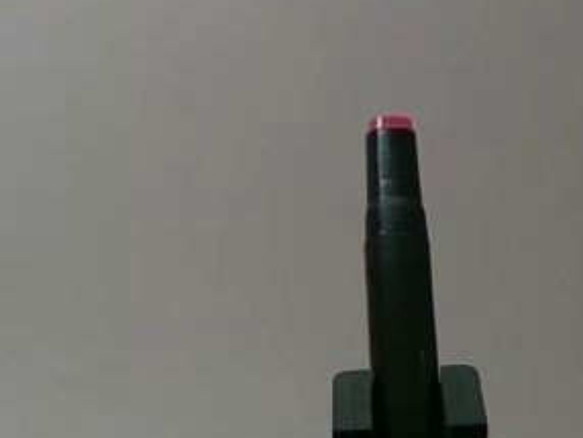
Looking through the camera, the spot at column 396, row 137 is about 18.7 cm away.
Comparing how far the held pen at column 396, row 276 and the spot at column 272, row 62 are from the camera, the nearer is the held pen at column 396, row 276.
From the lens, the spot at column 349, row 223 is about 47.2 cm away.
